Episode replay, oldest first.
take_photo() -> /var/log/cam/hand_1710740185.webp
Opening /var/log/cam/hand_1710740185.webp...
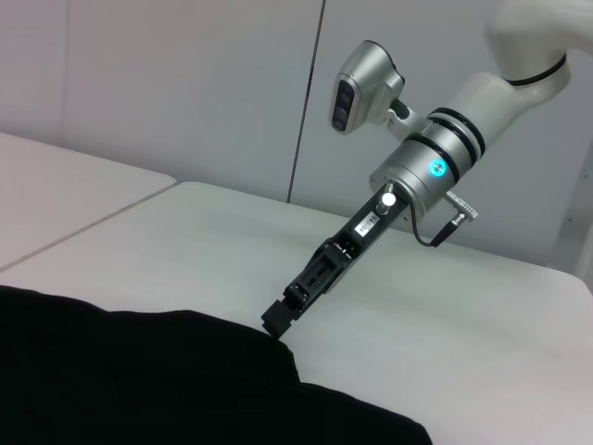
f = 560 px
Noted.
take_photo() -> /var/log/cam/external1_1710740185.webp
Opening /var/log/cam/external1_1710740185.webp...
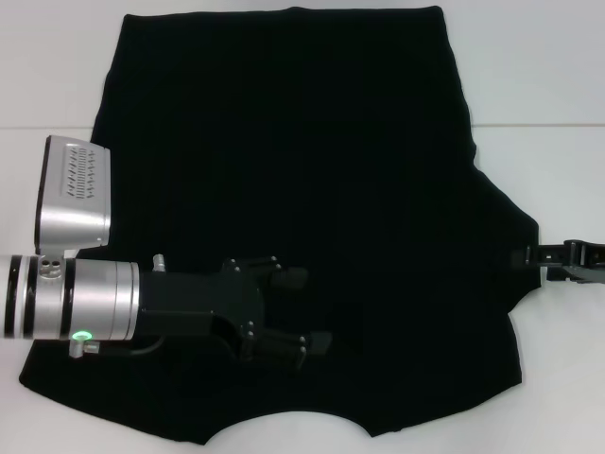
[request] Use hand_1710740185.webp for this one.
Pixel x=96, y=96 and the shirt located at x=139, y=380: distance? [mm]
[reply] 615mm.
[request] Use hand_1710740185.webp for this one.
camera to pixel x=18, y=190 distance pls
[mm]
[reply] 694mm.
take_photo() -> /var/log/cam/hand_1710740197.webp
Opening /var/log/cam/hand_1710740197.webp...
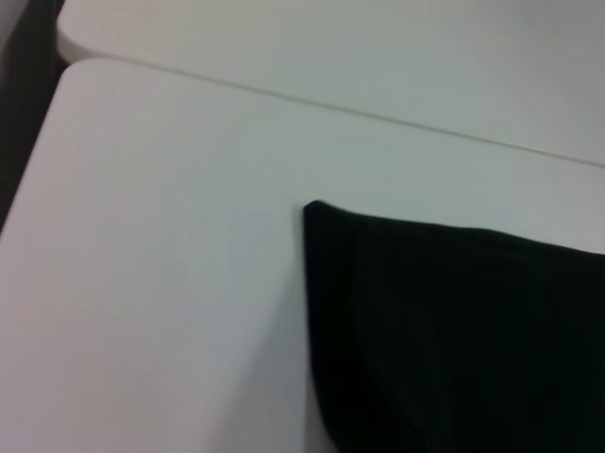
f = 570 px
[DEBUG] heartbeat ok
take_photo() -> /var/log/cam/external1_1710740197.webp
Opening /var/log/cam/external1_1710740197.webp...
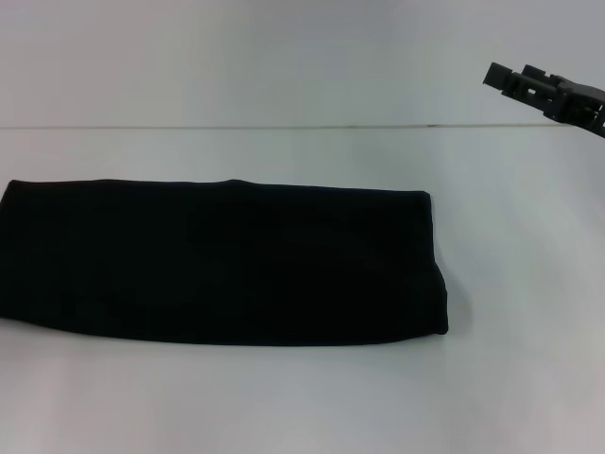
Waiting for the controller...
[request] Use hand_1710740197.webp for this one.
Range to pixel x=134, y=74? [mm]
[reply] 369mm.
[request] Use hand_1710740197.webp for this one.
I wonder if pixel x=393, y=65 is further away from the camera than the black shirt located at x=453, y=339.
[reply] Yes.
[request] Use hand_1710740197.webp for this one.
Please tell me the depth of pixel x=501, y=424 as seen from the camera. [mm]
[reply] 274mm.
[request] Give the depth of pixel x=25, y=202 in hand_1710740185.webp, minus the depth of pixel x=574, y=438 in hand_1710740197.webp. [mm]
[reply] 383mm.
